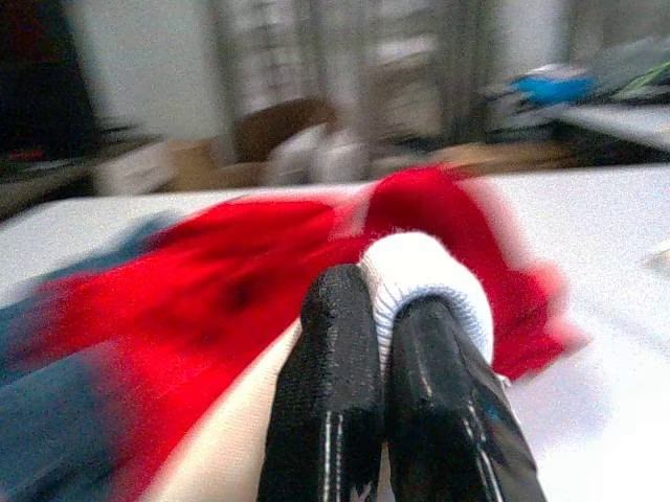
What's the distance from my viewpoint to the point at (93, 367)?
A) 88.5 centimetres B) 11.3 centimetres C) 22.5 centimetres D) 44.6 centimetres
C) 22.5 centimetres
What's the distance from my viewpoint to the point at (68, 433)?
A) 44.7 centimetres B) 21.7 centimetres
B) 21.7 centimetres
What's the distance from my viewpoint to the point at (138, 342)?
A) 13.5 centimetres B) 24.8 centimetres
B) 24.8 centimetres
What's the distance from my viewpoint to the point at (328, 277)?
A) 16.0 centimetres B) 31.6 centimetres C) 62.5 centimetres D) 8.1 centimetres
D) 8.1 centimetres
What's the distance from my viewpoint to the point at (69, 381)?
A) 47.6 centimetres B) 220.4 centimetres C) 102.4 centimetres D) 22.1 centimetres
D) 22.1 centimetres
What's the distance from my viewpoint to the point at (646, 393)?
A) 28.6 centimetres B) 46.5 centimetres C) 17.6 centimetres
A) 28.6 centimetres
